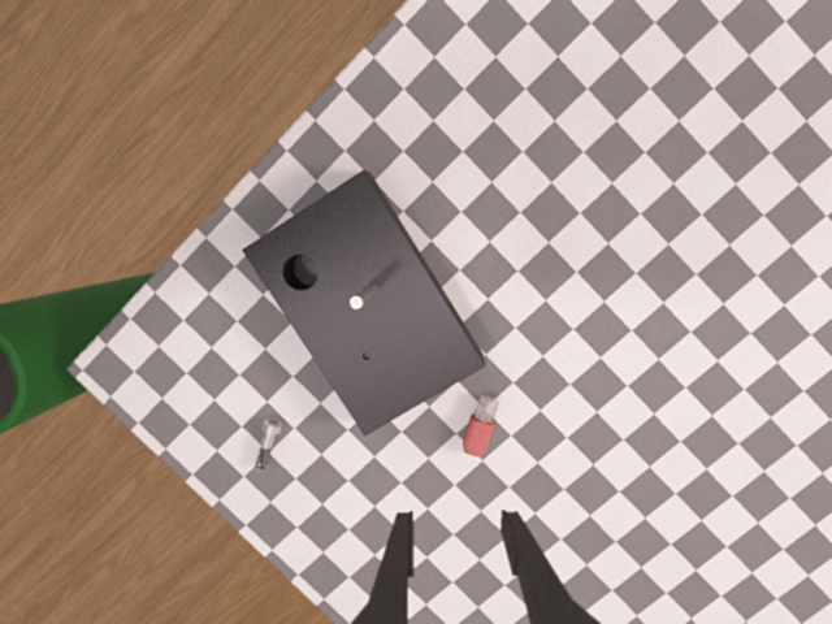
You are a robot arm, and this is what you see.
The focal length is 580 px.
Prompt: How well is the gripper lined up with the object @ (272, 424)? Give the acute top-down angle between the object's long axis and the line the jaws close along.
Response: around 71 deg

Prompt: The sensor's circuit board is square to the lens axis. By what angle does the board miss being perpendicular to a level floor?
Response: around 79 deg

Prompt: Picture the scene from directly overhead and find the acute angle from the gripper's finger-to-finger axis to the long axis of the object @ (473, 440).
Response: around 73 deg

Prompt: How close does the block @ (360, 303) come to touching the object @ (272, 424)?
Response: around 5.3 centimetres

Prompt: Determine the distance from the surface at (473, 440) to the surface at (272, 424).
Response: around 13.7 centimetres

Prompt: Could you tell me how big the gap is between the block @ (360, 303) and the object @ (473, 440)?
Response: around 2.2 centimetres

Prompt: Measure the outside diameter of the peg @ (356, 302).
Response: around 0.6 centimetres

